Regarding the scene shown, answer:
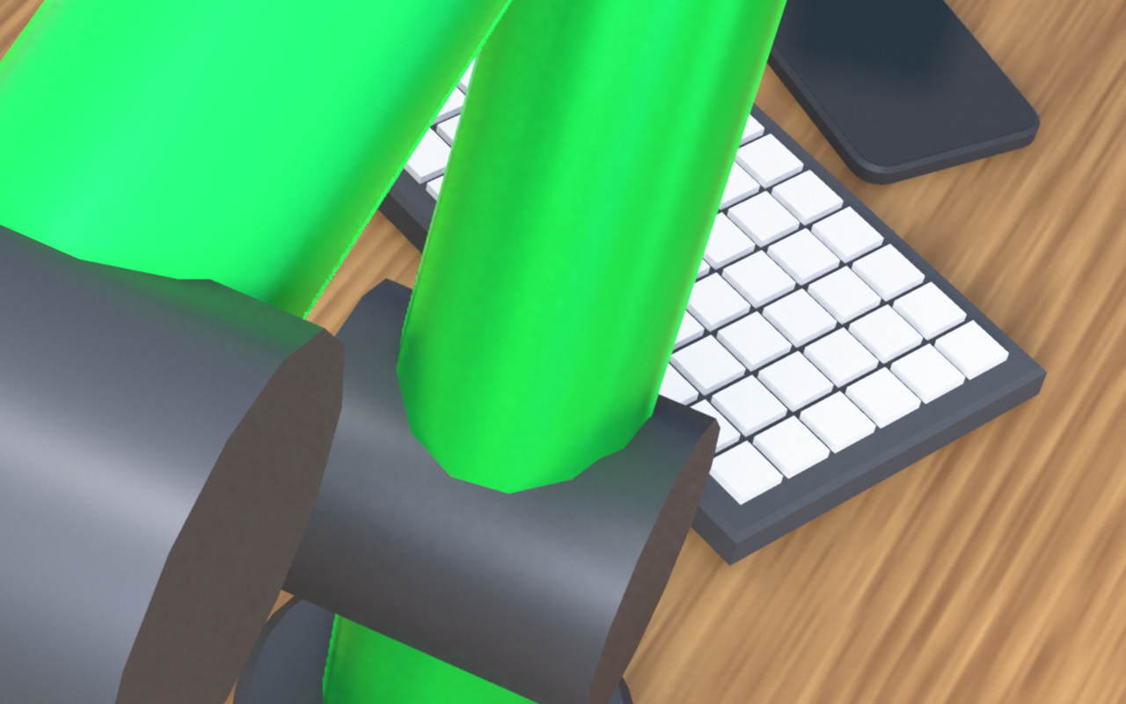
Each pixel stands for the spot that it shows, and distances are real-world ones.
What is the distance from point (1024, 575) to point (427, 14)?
0.518 meters

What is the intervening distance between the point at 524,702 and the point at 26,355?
15.35 inches

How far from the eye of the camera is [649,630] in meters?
1.000

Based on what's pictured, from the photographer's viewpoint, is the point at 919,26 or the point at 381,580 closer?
the point at 381,580

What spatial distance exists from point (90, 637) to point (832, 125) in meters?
0.679

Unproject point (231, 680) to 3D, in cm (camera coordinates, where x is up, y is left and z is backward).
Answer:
(-5.3, 5.3, -56.7)

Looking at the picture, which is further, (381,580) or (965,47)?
(965,47)

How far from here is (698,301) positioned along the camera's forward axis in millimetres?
1069

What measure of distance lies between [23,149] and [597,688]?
0.344 meters

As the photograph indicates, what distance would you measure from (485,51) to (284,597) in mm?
252

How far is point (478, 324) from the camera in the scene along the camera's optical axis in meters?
0.802

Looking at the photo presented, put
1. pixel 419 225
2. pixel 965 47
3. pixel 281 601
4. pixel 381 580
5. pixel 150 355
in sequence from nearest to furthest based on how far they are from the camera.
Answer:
1. pixel 150 355
2. pixel 381 580
3. pixel 281 601
4. pixel 419 225
5. pixel 965 47

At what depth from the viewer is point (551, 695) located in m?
0.840

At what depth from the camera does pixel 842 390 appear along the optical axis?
3.470ft

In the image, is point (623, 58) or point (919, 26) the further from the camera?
point (919, 26)

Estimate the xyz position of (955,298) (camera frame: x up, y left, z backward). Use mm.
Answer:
(17, -122, -1093)

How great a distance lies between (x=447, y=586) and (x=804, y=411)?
24.0cm

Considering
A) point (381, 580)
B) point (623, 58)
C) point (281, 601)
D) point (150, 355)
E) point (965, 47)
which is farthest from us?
point (965, 47)

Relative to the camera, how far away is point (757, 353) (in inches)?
41.65

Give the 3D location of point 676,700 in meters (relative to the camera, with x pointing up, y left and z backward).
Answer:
(-0.097, -0.032, -0.984)

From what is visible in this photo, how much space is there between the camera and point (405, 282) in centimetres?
107.8

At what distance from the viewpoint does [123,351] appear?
50.8cm

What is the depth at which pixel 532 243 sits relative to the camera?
78.5 cm
